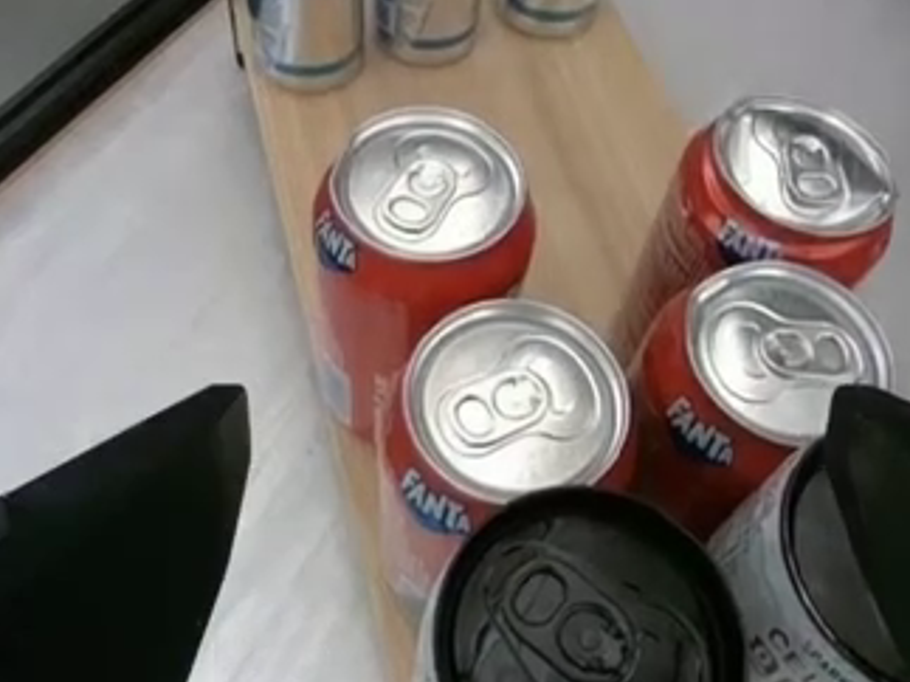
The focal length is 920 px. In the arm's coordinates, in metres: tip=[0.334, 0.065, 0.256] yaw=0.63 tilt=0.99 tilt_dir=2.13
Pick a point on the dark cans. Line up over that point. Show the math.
Dark cans: pixel (525, 576)
Going straight down, the gripper lands at: (471, 584)
Offset right in the image ≈ 0.010 m
Offset up in the image ≈ 0.002 m
Image right, in the arm's axes = (cos(yaw), sin(yaw)) = (cos(0.63), sin(0.63)) = (0.808, 0.589)
Image up, in the arm's axes = (-sin(yaw), cos(yaw)) = (-0.589, 0.808)
Move = offset right * image right + offset up * image up = 0.010 * (0.808, 0.589) + 0.002 * (-0.589, 0.808) = (0.007, 0.008) m
Target = tip + move = (0.334, 0.065) + (0.007, 0.008) = (0.341, 0.073) m
Distance to move = sqrt(0.007^2 + 0.008^2) = 0.011 m
Lined up before moving (within 0.02 m)? 0.011 < 0.02, so yes
